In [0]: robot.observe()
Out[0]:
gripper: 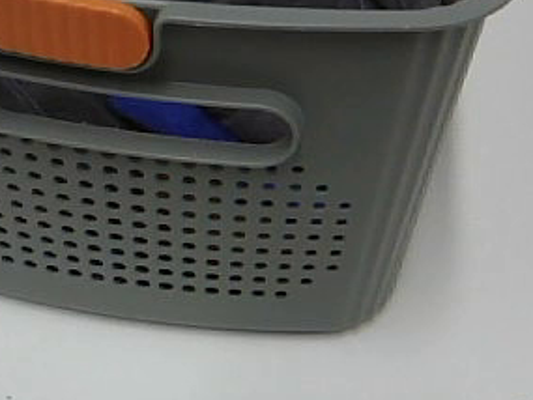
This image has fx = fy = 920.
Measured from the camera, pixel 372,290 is 420 mm away.
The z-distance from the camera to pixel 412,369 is 432 mm.
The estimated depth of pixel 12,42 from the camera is 299 mm.
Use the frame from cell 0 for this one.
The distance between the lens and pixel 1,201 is 379 mm.
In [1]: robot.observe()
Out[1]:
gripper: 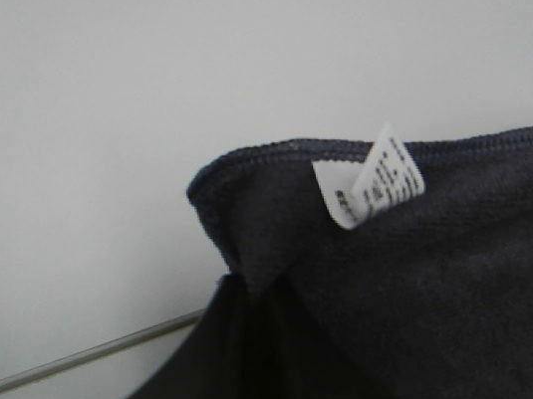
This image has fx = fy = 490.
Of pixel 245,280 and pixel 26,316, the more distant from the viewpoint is pixel 26,316.
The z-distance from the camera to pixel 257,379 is 112 mm.
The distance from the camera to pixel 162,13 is 302 mm.
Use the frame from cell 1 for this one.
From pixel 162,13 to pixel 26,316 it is 201 mm.
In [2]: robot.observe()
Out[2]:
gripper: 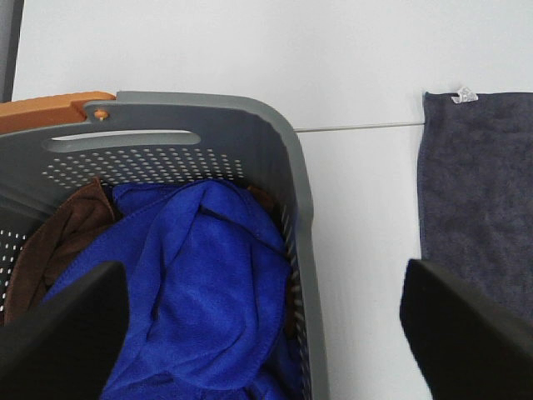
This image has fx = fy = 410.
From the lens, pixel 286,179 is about 270 mm away.
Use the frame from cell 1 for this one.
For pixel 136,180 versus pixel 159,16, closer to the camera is pixel 136,180.
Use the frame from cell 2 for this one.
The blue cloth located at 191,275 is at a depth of 352 mm.
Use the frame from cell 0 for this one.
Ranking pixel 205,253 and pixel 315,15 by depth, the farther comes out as pixel 205,253.
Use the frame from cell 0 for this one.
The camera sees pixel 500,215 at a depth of 503 mm.
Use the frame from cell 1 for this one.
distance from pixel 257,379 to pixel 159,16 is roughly 252 mm
